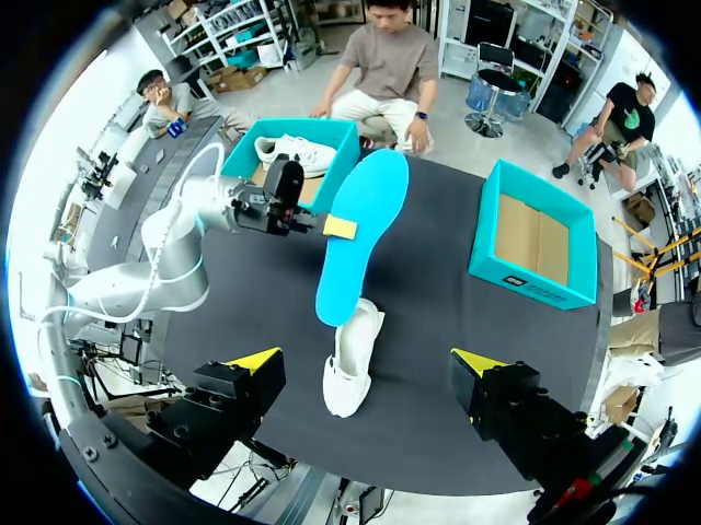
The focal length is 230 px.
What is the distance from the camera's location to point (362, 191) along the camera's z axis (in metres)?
0.294

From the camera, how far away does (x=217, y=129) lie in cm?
92.0

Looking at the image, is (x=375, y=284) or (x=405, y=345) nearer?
(x=405, y=345)

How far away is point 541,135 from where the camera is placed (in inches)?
63.92

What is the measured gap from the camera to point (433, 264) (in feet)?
1.892

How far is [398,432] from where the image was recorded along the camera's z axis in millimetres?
477

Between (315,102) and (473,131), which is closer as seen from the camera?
(473,131)

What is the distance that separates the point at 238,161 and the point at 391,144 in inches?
47.91

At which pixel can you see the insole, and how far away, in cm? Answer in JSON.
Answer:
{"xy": [362, 234], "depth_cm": 29.7}

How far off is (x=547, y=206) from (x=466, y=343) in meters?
0.504

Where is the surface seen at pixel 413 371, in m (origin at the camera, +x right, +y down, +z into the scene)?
(0.111, 0.250, 0.516)

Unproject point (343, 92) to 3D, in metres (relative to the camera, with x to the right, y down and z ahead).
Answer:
(-0.259, -1.865, 1.892)

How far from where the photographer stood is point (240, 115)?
4.206 ft

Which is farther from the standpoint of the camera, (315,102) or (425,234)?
(315,102)

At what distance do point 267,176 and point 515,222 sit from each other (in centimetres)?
65.5

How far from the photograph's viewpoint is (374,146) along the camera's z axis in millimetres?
1529

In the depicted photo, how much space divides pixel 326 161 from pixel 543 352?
851mm

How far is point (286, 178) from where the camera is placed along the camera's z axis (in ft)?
0.963
